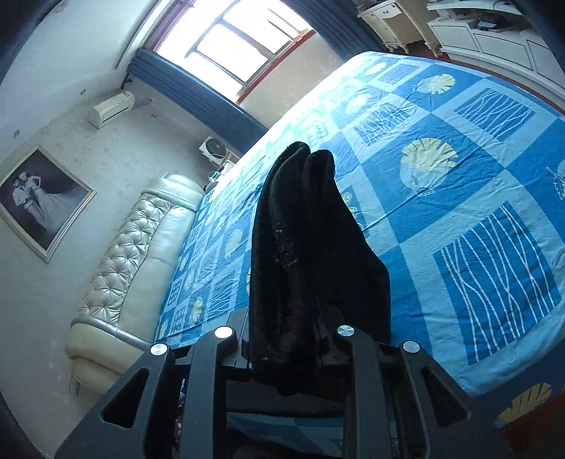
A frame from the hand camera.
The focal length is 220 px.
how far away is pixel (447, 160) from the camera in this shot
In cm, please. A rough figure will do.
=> 29 centimeters
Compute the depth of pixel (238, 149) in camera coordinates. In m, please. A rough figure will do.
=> 2.98 meters
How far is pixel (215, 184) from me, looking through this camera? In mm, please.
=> 2010 millimeters
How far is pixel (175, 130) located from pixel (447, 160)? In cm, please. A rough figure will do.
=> 332 centimeters
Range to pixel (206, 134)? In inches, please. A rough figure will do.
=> 113 inches
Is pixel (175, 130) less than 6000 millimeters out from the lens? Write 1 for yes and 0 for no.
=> 1
